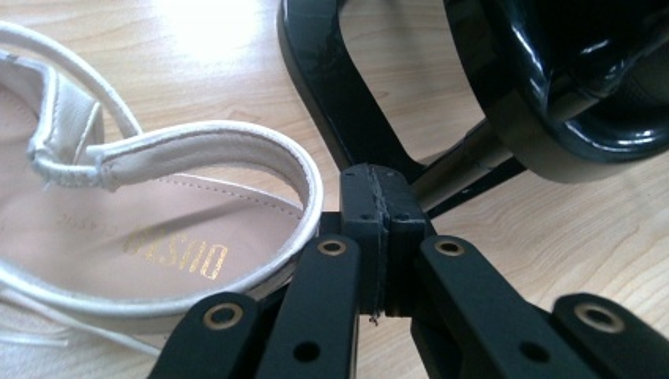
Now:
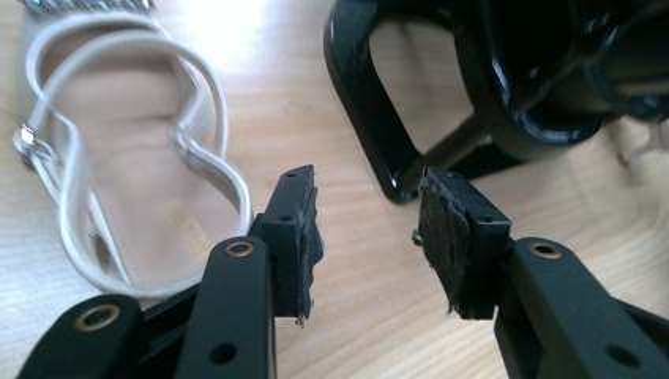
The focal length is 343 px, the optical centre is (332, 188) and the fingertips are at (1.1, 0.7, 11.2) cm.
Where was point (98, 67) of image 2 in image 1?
out of view
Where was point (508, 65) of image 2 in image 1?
[545, 38]
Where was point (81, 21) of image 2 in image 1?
out of view
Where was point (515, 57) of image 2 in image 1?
[558, 24]
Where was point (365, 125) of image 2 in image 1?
[336, 134]
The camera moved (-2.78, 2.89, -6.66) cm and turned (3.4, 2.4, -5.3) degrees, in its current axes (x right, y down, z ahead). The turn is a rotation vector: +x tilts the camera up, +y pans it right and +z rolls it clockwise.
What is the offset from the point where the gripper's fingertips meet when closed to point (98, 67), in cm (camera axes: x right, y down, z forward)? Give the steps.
In image 1: out of view, so can't triangulate
Depth ≈ 18.6 cm
Right of the camera ≈ -12.9 cm
Down from the camera ≈ -6.7 cm
Offset = (right, down, depth) - fingertips = (-12.9, -6.7, 18.6) - (1.1, 0.7, 11.2) = (-14.0, -7.4, 7.4) cm
Is that point where the fingertips would close? no
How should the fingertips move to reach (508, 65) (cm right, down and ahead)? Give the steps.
In image 1: (545, 38)
Lens distortion: small
With the camera's turn undone = (545, 38) rotated by (-3.4, -2.4, 5.3) degrees = (533, 84)
Disparity in x = 533 - 508 = 25 px
Pixels from centre = 533 - 332 = 201 px
Depth = (focal length × move right - pixels from centre × move ahead) / disparity = (343 × (-2.78) - 201 × (-6.66)) / 25 = (-953.54 - (-1338.66)) / 25 = 385.12 / 25 = 15.4 cm
Right of the camera = (x - centre x) × depth / focal length = (508 - 332) × 15.4 / 343 = 7.9 cm
Down from the camera = (y - centre y) × depth / focal length = (65 - 188) × 15.4 / 343 = -5.5 cm
Offset = (right, down, depth) - fingertips = (7.9, -5.5, 15.4) - (1.1, 0.7, 11.2) = (6.8, -6.2, 4.2) cm
Is that point where the fingertips would close? no
